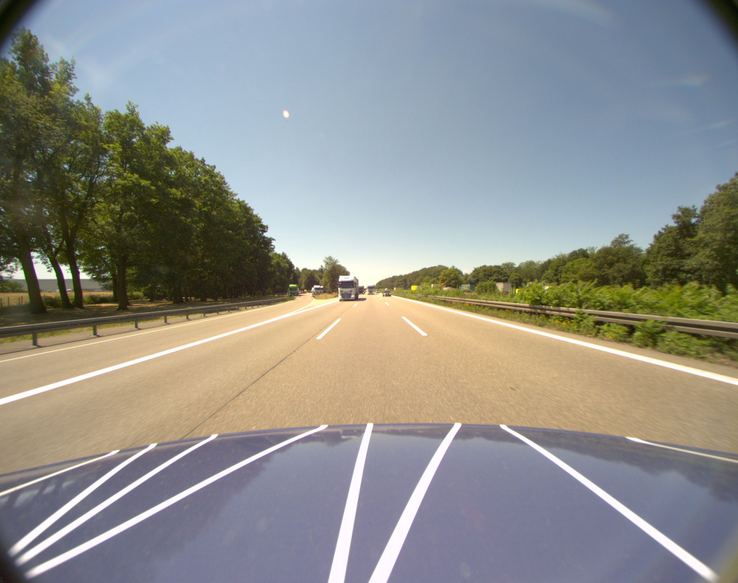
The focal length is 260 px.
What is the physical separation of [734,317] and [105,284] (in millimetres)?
68433

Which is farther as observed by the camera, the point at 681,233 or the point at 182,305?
the point at 681,233

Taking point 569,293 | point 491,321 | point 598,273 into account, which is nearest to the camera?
point 569,293

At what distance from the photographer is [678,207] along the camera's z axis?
4675 centimetres

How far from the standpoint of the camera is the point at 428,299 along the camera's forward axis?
2990 cm

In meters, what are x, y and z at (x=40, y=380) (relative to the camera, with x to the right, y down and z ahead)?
(-6.90, 1.80, 5.42)

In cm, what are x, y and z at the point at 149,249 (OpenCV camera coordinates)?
(-2146, -438, 2518)

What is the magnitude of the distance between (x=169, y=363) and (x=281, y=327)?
577 centimetres

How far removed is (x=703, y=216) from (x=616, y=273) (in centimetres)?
3028

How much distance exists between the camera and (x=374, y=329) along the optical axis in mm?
10884

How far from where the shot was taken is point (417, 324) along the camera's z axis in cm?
1182

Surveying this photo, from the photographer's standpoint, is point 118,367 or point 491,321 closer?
point 118,367

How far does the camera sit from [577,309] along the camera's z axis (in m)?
9.19

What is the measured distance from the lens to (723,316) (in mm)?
6057

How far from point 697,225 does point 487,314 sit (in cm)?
5787

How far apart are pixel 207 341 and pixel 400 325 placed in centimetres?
768

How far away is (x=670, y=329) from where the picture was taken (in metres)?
6.00

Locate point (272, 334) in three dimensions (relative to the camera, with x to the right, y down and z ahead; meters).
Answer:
(-3.99, 1.62, 10.62)

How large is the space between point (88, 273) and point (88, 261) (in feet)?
6.83

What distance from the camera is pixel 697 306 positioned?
6015 mm

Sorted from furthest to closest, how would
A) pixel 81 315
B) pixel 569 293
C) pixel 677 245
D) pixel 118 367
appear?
1. pixel 677 245
2. pixel 81 315
3. pixel 569 293
4. pixel 118 367

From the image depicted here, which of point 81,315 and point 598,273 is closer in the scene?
point 81,315

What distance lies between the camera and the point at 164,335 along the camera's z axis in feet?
37.0
